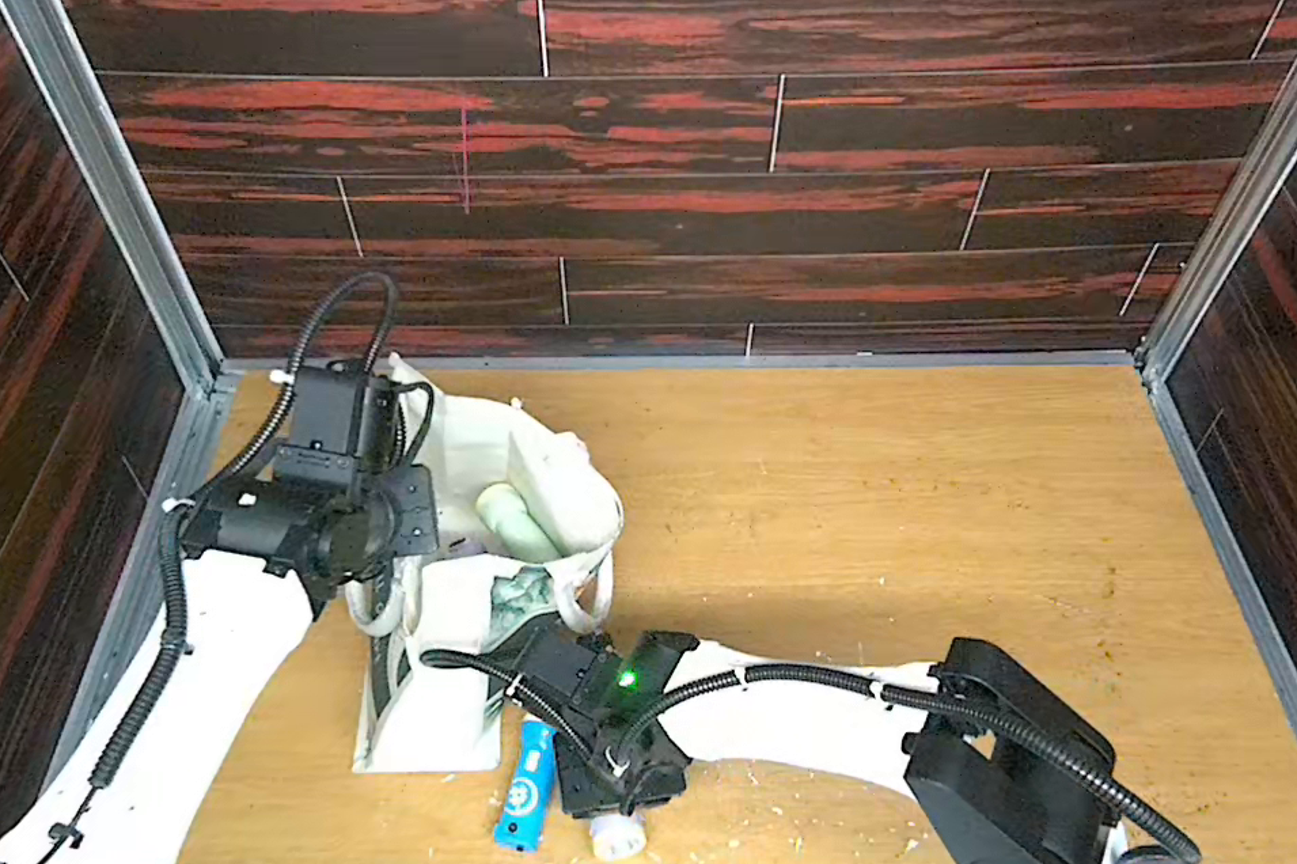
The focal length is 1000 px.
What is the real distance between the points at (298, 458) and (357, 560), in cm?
7.3
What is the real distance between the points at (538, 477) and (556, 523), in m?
0.05
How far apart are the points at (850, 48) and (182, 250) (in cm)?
74.5
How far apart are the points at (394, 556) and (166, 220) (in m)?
0.60
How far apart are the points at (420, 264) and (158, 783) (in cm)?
74.8
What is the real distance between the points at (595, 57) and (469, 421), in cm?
36.5
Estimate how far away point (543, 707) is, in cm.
70.4
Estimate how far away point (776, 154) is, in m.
1.01
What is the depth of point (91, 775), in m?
0.43
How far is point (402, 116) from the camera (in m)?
0.98
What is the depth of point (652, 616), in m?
0.99
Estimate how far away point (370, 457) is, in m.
0.62
